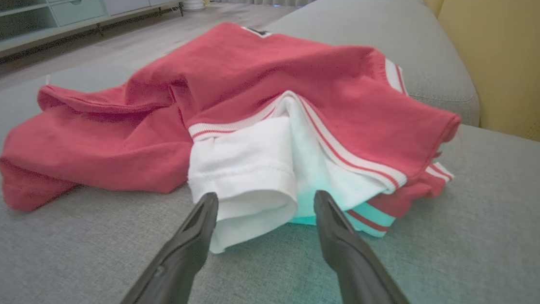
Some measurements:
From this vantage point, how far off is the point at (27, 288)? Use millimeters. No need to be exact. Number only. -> 114
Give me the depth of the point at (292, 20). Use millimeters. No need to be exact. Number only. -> 741
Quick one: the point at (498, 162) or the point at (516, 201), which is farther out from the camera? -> point at (498, 162)
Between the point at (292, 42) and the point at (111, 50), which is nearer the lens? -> point at (292, 42)
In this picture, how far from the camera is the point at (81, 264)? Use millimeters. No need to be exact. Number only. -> 124
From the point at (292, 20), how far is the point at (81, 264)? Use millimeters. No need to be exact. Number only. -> 780
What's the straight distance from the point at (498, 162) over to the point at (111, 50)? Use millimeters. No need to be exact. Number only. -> 2288
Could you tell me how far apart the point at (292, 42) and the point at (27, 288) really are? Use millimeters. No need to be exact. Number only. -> 225
